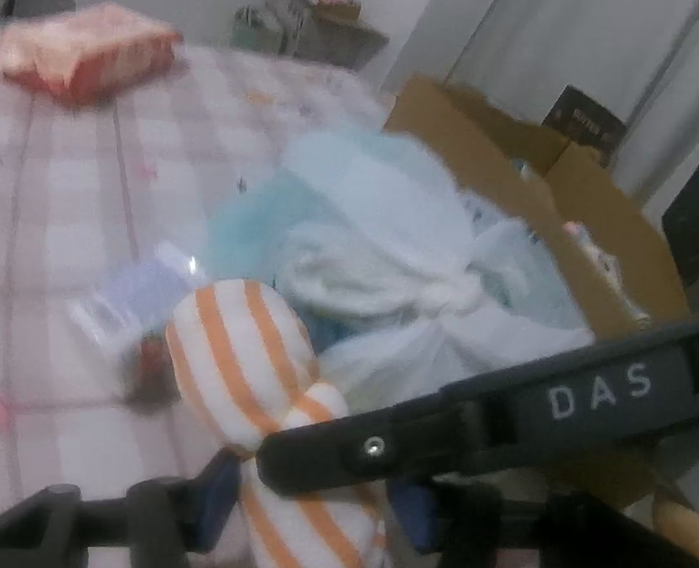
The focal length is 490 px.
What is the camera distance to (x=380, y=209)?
24.7 centimetres

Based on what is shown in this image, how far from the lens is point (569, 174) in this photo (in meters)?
0.573

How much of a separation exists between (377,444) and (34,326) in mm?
208

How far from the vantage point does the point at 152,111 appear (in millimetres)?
410

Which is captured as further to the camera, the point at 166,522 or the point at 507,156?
the point at 507,156

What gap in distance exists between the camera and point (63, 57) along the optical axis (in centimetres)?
33.9

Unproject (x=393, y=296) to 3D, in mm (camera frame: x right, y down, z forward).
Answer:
(21, 6, 231)

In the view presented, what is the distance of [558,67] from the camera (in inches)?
58.80

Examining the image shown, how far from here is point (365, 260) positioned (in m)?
0.237

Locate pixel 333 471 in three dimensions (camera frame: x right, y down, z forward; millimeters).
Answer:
(-3, 41, 100)

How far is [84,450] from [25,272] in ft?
0.380

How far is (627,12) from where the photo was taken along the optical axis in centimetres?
125.7

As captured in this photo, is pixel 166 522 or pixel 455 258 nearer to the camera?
pixel 166 522

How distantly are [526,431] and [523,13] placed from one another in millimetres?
1937

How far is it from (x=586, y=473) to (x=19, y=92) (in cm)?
54.8

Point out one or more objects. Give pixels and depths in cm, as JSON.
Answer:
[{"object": "tied bag", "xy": [413, 279], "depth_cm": 23.1}, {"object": "checked sheet", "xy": [48, 240], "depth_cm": 25.7}, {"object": "can", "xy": [133, 305], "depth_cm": 19.4}]

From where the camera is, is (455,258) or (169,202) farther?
(169,202)

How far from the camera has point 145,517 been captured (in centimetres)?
7.5
